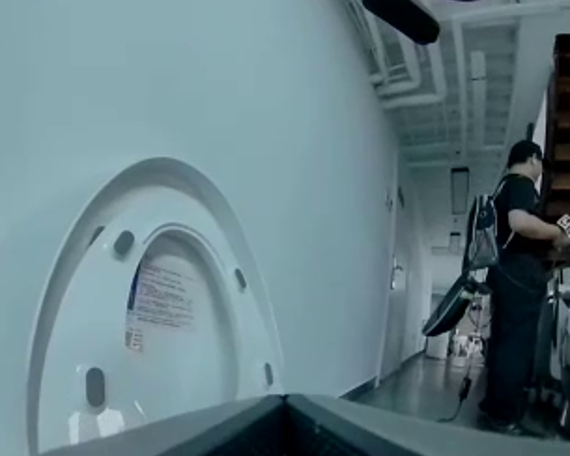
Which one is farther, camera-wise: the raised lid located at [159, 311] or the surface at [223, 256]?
surface at [223, 256]
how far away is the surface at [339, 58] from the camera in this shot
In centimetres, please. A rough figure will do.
141
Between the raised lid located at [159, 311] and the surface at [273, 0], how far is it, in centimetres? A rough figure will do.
108
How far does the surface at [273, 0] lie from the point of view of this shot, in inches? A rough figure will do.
35
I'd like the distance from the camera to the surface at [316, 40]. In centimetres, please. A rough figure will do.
117
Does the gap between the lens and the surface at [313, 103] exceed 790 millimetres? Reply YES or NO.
YES
